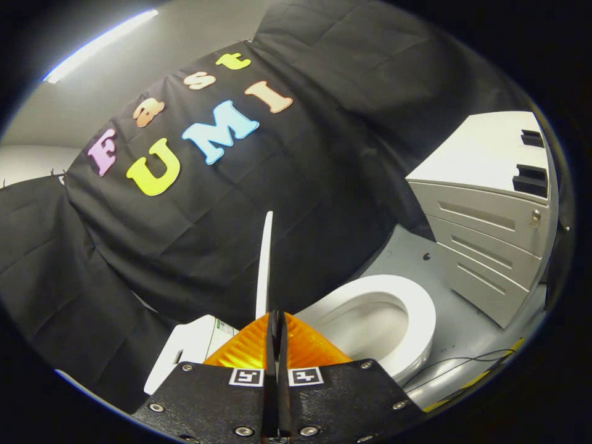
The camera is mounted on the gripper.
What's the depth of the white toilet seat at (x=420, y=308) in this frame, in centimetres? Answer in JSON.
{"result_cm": 29}
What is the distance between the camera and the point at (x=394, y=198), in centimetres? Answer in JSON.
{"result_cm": 121}
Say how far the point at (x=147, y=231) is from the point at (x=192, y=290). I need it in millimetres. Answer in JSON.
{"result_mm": 457}
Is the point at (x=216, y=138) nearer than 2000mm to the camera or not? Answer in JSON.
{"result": true}
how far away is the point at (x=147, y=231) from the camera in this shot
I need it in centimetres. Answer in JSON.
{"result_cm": 88}
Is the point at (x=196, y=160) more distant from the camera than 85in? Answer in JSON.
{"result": false}
